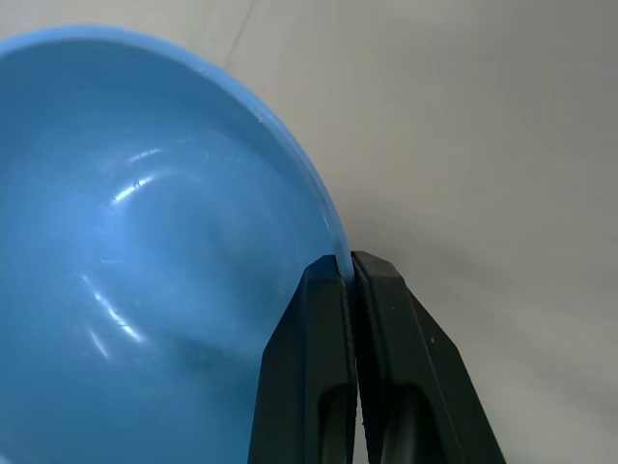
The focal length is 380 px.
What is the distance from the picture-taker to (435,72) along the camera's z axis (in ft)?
0.54

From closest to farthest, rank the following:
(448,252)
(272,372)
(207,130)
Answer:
(272,372) → (207,130) → (448,252)

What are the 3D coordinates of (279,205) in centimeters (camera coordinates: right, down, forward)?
(-0.9, -0.9, 11.6)

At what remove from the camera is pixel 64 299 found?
135 mm

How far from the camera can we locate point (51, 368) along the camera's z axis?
13.0 cm

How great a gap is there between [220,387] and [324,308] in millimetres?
80

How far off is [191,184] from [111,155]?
2.7cm

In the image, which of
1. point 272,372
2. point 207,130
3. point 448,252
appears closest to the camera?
point 272,372

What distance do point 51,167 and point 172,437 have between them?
9.8 centimetres

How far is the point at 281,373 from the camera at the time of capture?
62mm

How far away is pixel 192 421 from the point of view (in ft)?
0.42

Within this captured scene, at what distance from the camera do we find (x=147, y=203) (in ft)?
0.43

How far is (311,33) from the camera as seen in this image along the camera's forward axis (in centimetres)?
20.5

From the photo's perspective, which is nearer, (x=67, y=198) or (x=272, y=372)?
(x=272, y=372)

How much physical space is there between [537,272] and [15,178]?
176 millimetres

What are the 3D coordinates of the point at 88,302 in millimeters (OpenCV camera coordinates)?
(-81, 25, 138)

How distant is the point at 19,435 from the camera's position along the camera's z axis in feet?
0.39

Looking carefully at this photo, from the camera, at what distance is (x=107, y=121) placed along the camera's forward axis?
0.365 ft

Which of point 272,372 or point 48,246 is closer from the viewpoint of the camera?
point 272,372

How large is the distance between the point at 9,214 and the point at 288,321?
109mm

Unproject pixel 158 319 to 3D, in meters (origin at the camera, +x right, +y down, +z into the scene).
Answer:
(-0.055, 0.031, 0.138)

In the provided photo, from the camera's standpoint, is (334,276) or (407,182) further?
(407,182)

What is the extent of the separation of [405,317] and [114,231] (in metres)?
0.11
